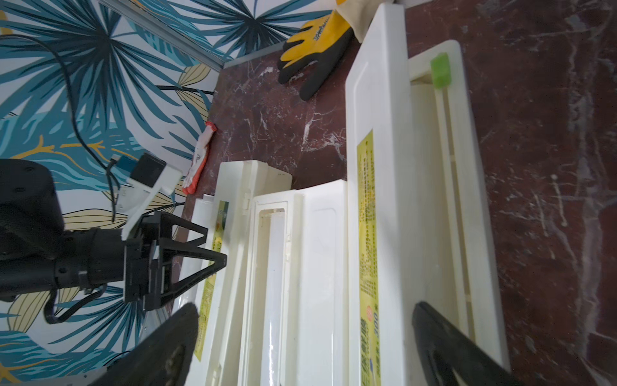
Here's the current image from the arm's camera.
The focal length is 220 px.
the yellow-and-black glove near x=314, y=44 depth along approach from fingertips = 0.346 m
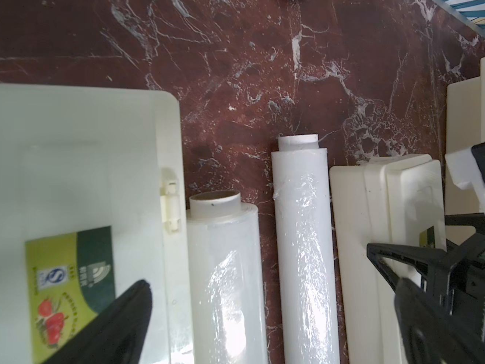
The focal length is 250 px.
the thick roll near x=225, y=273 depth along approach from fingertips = 0.055 m
